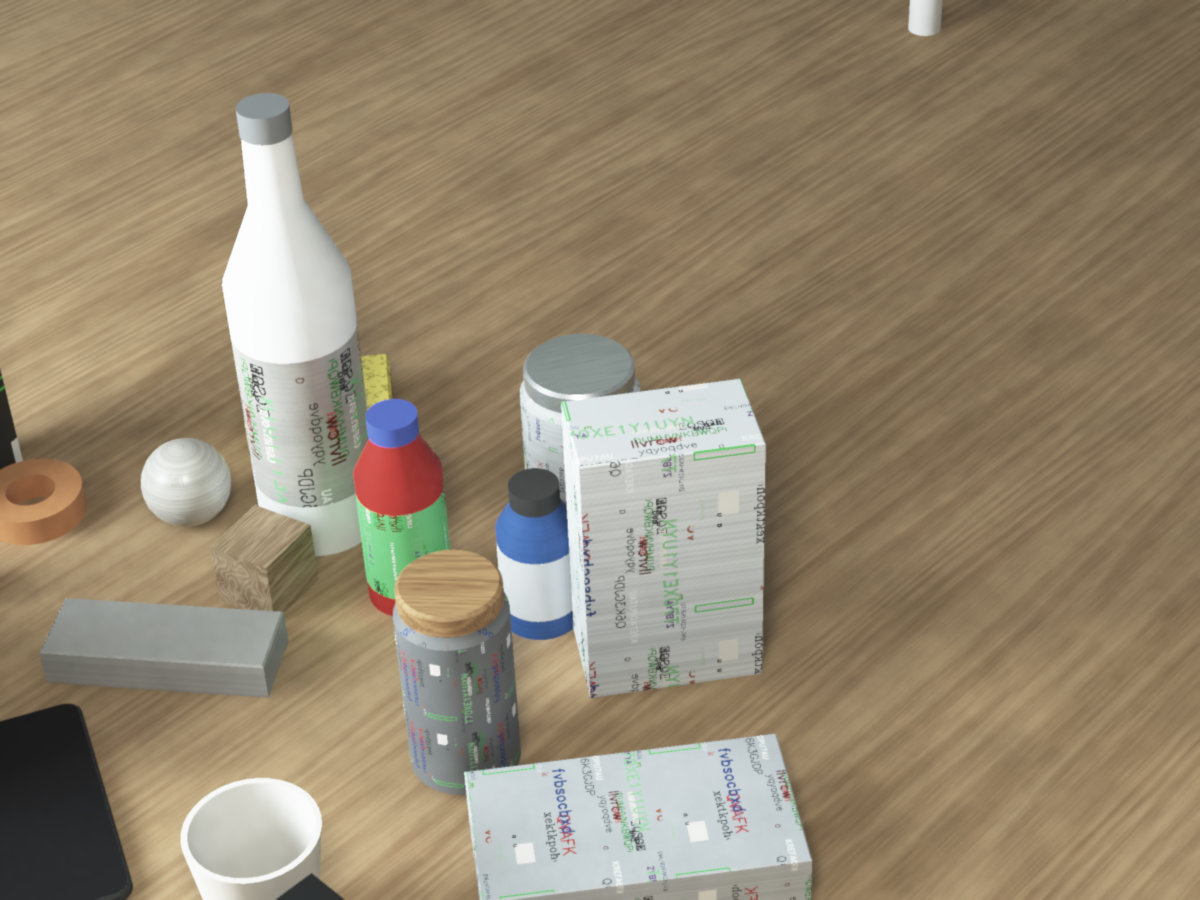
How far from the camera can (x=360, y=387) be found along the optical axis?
4.470 feet

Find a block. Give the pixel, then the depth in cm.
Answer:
(264,561), 133.7 cm

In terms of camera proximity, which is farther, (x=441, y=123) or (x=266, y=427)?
(x=441, y=123)

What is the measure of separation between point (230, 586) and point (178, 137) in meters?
0.594

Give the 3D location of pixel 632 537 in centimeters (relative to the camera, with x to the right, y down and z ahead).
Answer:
(1.8, 4.8, 122.8)

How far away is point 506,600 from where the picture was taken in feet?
3.917

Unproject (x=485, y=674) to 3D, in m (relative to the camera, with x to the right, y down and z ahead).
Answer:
(-0.061, 0.119, 1.184)

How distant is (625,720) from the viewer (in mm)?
1283

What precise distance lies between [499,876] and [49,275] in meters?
0.733

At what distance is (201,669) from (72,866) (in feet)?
0.487

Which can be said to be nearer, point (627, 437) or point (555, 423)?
point (627, 437)

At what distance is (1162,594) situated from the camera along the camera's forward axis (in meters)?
1.352

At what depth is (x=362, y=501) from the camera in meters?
1.315

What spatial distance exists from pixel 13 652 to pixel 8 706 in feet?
0.154

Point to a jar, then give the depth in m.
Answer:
(456,668), 1.174 m

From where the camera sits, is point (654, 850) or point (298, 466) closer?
point (654, 850)

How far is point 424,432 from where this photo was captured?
4.939 ft

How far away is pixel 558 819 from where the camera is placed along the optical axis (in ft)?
3.850

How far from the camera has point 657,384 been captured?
1540 millimetres
